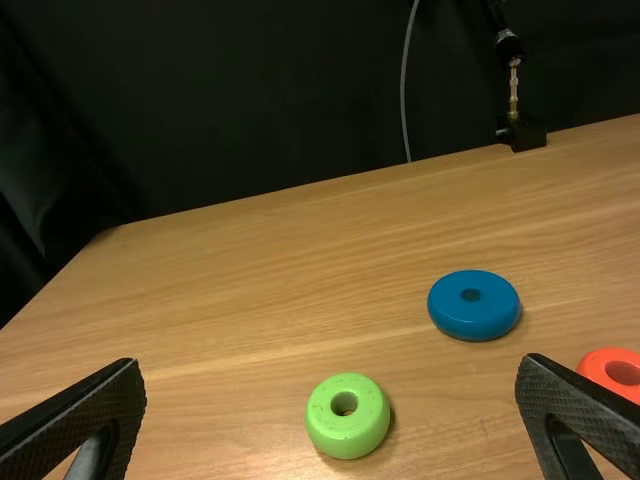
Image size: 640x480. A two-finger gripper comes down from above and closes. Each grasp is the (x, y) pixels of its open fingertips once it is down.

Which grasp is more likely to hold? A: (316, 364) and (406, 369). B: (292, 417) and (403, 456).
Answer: B

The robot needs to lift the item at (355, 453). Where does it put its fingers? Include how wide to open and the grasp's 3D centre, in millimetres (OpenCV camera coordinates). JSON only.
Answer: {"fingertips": [[292, 440], [406, 404]], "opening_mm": 74, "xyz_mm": [16, 114, 241]}

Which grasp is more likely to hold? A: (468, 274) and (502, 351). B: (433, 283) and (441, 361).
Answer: A

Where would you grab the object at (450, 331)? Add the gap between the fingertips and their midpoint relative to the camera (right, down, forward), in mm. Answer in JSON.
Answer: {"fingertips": [[414, 309], [535, 311]], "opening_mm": 88, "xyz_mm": [115, 56, 300]}

